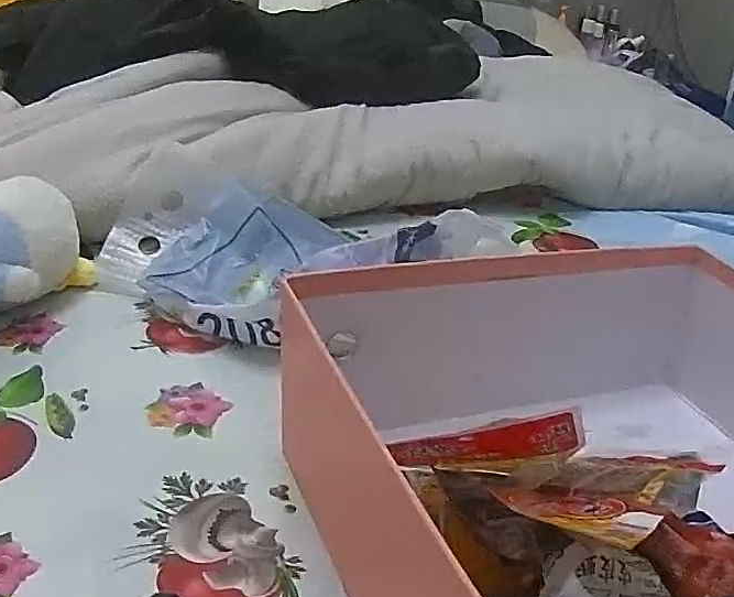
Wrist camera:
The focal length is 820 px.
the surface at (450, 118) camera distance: 35.6 in.
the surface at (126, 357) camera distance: 23.4 in.
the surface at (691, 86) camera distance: 79.1 in.
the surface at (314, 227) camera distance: 28.0 in.
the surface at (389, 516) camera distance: 12.9 in.
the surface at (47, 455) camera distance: 19.4 in.
